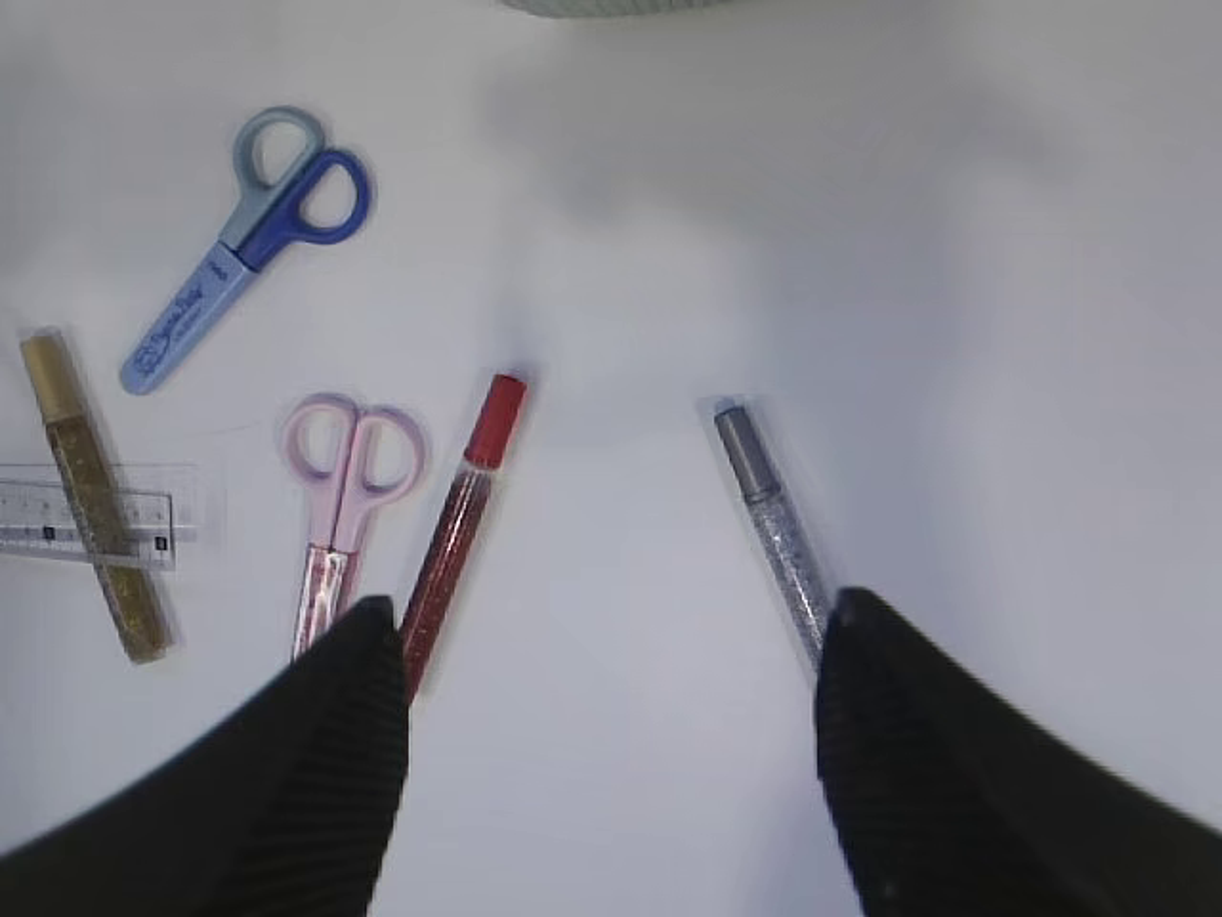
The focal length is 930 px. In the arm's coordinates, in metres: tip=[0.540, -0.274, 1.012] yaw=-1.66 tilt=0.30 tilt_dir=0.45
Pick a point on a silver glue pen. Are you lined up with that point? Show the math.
Silver glue pen: pixel (795, 572)
Going straight down, the gripper lands at: (689, 389)
Error right in the image ≈ 0.038 m
Error up in the image ≈ -0.061 m
Image right, in the arm's axes = (cos(yaw), sin(yaw)) = (cos(-1.66), sin(-1.66)) = (-0.089, -0.996)
Image up, in the arm's axes = (-sin(yaw), cos(yaw)) = (0.996, -0.089)
Move = error right × image right + error up × image up = 0.038 × (-0.089, -0.996) + (-0.061) × (0.996, -0.089) = (-0.064, -0.032) m
Goal = tip + move = (0.540, -0.274) + (-0.064, -0.032) = (0.476, -0.306) m
Length of the move = √((-0.064)² + (-0.032)²) = 0.072 m
Lined up (within 0.02 m)? 0.072 ≥ 0.02, so no
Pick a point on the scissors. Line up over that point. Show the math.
Scissors: pixel (264, 220)
Going straight down, the gripper lands at: (689, 389)
Error right in the image ≈ -0.154 m
Error up in the image ≈ 0.061 m
Image right, in the arm's axes = (cos(yaw), sin(yaw)) = (cos(-1.66), sin(-1.66)) = (-0.089, -0.996)
Image up, in the arm's axes = (-sin(yaw), cos(yaw)) = (0.996, -0.089)
Move = error right × image right + error up × image up = -0.154 × (-0.089, -0.996) + 0.061 × (0.996, -0.089) = (0.074, 0.148) m
Goal = tip + move = (0.540, -0.274) + (0.074, 0.148) = (0.614, -0.126) m
Length of the move = √(0.074² + 0.148²) = 0.165 m
Lined up already (within 0.02 m)? 0.165 ≥ 0.02, so no
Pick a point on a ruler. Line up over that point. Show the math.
Ruler: pixel (35, 511)
Going straight down, the gripper lands at: (689, 389)
Error right in the image ≈ -0.256 m
Error up in the image ≈ -0.051 m
Image right, in the arm's axes = (cos(yaw), sin(yaw)) = (cos(-1.66), sin(-1.66)) = (-0.089, -0.996)
Image up, in the arm's axes = (-sin(yaw), cos(yaw)) = (0.996, -0.089)
Move = error right × image right + error up × image up = -0.256 × (-0.089, -0.996) + (-0.051) × (0.996, -0.089) = (-0.028, 0.260) m
Goal = tip + move = (0.540, -0.274) + (-0.028, 0.260) = (0.512, -0.014) m
Length of the move = √((-0.028)² + 0.260²) = 0.262 m
Lined up already (within 0.02 m)? 0.262 ≥ 0.02, so no
